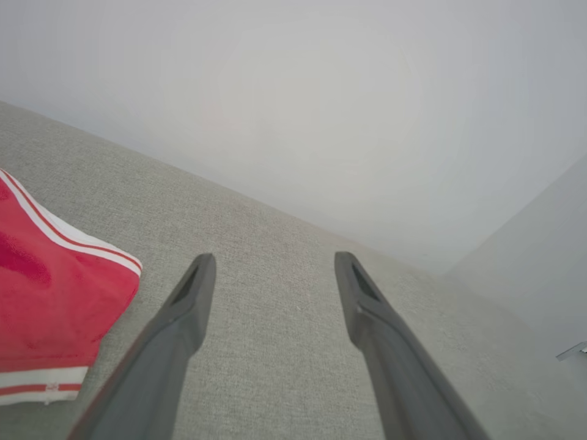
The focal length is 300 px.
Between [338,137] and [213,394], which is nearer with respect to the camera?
[213,394]

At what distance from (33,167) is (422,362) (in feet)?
1.116

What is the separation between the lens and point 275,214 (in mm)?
405

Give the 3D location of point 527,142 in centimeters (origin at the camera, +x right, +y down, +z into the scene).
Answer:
(46.4, -15.4, 59.9)

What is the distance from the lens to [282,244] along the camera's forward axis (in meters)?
0.353

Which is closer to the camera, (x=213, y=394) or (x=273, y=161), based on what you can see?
(x=213, y=394)

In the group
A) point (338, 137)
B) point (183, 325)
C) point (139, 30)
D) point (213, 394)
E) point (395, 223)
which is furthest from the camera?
point (395, 223)

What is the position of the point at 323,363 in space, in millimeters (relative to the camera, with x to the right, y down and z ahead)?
(24, 120, 253)

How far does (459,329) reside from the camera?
0.413 m

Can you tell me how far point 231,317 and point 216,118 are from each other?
1.224 ft

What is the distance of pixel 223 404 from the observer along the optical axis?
19.1 centimetres

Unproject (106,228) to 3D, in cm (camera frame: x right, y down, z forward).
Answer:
(-15.9, 0.7, 24.7)

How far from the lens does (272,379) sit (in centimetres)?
22.0

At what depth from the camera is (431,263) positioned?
78.5 cm

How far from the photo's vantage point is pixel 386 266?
0.453 m

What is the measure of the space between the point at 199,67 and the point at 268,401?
457 millimetres

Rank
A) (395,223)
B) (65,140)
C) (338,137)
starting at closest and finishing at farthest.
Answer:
(65,140) → (338,137) → (395,223)

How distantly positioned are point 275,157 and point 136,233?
344 mm

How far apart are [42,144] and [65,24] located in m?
0.238

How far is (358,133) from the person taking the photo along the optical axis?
54.9 cm

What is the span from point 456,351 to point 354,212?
344mm

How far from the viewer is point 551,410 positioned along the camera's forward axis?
384mm

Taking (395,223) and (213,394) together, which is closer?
(213,394)
